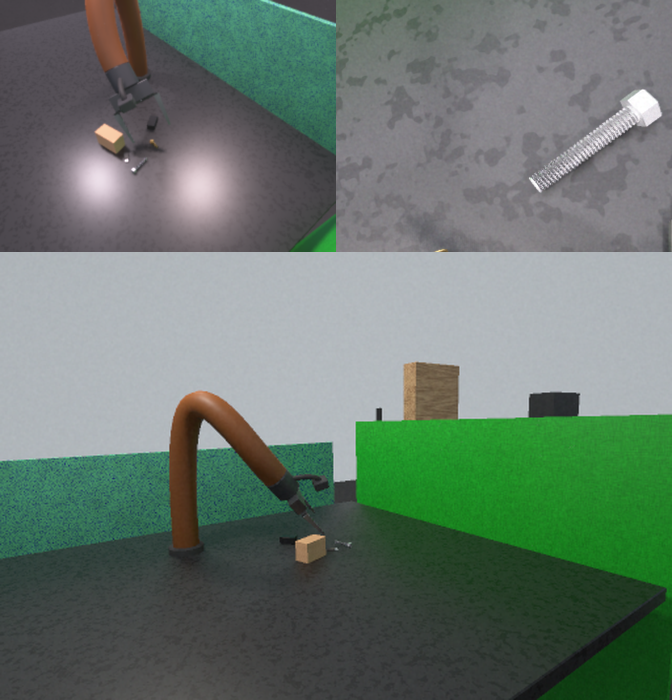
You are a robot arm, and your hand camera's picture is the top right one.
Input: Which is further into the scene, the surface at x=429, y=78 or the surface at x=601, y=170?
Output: The surface at x=429, y=78, by depth.
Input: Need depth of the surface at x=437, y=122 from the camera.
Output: 189 millimeters.
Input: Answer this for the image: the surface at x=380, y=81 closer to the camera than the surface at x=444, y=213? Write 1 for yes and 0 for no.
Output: 0
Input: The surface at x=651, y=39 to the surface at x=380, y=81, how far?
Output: I'd say 127 millimeters.
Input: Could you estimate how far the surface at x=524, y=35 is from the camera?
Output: Roughly 197 millimeters.
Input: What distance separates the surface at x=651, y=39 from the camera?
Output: It's about 184 millimeters away.
